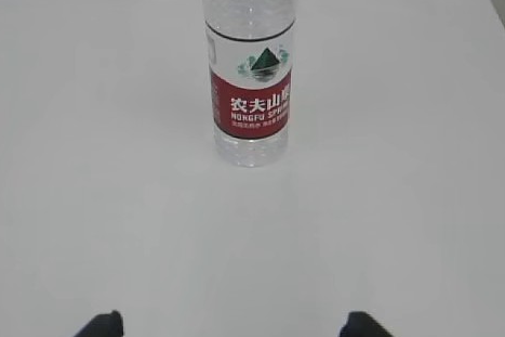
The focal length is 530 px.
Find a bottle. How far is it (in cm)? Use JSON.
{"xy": [251, 77], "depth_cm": 37.3}
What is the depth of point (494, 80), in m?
0.50
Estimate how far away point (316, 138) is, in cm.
46.5
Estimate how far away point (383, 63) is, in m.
0.52
